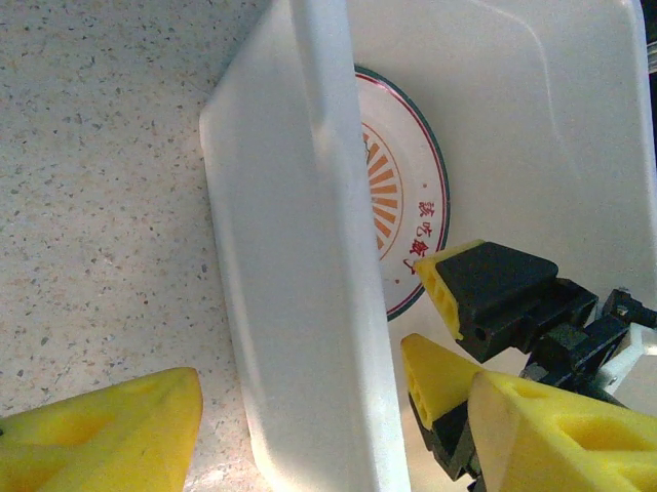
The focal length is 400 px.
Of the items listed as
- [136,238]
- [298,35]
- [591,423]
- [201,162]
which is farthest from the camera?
[201,162]

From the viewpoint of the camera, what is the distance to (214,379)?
0.266 meters

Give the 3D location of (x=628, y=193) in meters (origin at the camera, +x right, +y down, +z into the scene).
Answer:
(0.180, -0.031, 0.237)

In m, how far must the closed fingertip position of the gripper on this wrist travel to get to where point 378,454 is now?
0.036

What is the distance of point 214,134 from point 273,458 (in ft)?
0.641

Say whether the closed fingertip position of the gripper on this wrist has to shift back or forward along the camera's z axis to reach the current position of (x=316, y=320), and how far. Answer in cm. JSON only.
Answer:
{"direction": "forward", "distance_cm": 4.8}

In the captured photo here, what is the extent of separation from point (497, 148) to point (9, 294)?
32.2 centimetres

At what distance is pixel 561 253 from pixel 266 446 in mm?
234

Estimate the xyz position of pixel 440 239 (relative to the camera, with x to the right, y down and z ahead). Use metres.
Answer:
(0.089, -0.005, 0.316)

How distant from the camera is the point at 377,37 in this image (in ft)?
0.816

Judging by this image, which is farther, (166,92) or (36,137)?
(166,92)

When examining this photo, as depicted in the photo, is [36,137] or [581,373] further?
[36,137]

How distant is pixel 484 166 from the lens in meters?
0.309

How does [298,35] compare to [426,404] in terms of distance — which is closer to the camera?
[298,35]

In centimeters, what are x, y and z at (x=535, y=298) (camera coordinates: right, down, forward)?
(9.8, 2.5, 18.8)

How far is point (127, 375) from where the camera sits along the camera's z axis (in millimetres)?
238

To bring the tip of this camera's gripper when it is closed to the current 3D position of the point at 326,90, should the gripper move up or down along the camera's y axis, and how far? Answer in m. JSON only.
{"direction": "up", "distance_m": 0.076}

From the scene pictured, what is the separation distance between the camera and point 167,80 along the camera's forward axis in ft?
0.832

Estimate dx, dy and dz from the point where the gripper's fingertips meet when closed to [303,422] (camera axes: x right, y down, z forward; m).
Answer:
(-0.012, 0.043, 0.080)

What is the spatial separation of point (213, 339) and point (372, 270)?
0.615 ft

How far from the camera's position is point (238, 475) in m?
0.273

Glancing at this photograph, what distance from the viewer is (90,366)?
22.7 centimetres

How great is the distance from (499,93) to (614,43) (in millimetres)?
70

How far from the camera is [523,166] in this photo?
28.4 centimetres

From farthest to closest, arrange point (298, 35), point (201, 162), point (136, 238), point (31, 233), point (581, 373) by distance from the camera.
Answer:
1. point (201, 162)
2. point (136, 238)
3. point (31, 233)
4. point (581, 373)
5. point (298, 35)

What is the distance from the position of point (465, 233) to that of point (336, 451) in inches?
9.22

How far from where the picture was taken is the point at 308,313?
0.481 feet
